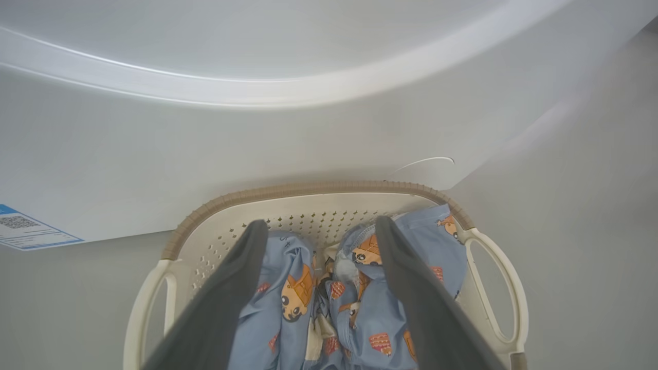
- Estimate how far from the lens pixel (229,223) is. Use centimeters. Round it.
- about 25 cm
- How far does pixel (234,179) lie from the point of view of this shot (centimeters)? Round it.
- about 24 cm
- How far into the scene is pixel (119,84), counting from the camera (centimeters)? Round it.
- about 14 cm
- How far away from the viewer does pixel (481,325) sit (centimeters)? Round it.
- about 25 cm
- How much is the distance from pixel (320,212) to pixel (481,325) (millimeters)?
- about 198 mm
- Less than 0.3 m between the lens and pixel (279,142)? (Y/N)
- Y
